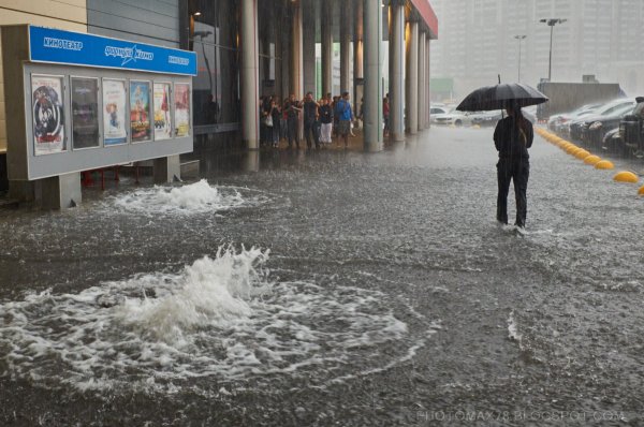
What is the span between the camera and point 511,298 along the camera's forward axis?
6535mm

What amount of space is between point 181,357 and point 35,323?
144cm

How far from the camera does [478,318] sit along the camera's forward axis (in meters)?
5.96

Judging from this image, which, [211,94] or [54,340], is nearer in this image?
[54,340]

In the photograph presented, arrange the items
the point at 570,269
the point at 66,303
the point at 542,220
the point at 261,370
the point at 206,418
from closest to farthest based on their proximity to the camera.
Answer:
the point at 206,418, the point at 261,370, the point at 66,303, the point at 570,269, the point at 542,220

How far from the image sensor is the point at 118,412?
4.16 meters

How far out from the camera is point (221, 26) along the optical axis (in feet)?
84.3

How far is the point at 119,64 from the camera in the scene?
13.4 metres

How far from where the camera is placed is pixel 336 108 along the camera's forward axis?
28.2 m

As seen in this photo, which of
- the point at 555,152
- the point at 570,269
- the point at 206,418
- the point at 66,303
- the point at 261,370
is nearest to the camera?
the point at 206,418

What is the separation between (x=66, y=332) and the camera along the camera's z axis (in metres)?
5.59

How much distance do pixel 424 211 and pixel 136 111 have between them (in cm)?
582

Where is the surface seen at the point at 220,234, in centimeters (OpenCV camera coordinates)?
(-121, 25, 963)

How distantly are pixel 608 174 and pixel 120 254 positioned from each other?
12313 mm

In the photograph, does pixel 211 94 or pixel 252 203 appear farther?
pixel 211 94

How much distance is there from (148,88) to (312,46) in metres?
27.6

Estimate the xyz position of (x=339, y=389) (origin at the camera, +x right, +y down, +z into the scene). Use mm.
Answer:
(98, 981, 4492)

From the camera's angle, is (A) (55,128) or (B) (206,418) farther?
(A) (55,128)

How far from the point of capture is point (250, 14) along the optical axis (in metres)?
25.5

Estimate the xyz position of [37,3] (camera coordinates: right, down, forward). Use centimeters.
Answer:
(-495, -364, 1404)

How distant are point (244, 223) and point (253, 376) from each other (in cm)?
580

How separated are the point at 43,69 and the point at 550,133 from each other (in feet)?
96.1

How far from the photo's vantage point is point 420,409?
4195mm
